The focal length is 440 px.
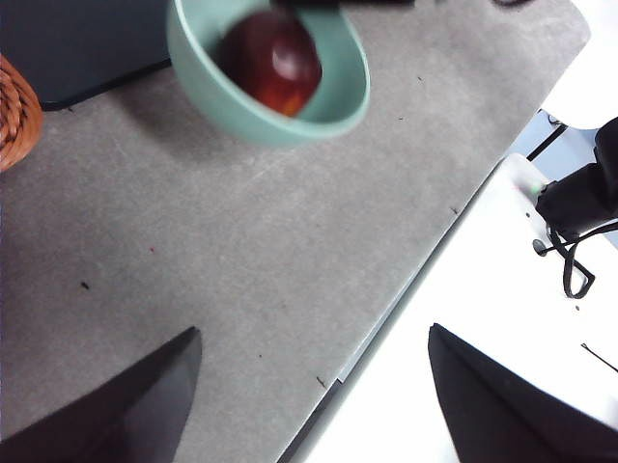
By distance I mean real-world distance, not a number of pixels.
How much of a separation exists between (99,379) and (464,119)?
43.5 centimetres

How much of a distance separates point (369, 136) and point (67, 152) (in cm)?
25.0

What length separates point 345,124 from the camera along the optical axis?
0.267m

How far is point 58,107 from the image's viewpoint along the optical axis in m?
0.287

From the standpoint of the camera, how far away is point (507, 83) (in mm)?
569

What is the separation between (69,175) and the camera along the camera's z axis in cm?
27.5

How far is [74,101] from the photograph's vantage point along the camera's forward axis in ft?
0.964

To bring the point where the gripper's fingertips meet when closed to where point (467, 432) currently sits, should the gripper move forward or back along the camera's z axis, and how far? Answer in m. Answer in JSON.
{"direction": "back", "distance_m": 0.027}

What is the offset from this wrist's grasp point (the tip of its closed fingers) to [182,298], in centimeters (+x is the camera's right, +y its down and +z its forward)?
(-8.6, 1.2, 15.3)

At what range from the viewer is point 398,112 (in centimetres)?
44.6

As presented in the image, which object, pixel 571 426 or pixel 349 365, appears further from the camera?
pixel 349 365

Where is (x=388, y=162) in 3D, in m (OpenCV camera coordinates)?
(0.068, -0.065, 0.411)

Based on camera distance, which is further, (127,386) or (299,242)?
(299,242)

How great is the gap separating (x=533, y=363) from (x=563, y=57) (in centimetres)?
51.6

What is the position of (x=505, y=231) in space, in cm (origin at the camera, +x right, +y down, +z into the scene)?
(19.2, 0.0, 44.6)

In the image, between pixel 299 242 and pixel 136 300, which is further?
pixel 299 242

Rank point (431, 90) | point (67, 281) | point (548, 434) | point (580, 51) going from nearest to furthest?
point (548, 434) < point (67, 281) < point (431, 90) < point (580, 51)

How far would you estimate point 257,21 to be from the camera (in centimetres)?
26.0

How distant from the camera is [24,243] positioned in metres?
0.249

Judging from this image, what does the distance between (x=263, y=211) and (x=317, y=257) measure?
2.11 inches

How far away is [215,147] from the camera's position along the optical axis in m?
0.331

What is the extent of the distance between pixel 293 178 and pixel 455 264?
6.61 inches

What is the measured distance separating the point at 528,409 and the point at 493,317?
34.1cm

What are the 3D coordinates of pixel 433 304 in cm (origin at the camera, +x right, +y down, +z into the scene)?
(9.8, 6.1, 36.9)

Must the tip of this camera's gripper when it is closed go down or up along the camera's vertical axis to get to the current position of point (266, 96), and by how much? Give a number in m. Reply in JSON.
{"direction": "up", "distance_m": 0.112}

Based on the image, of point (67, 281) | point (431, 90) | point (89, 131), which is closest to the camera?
point (67, 281)

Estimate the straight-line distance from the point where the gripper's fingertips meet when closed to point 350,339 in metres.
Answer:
0.204
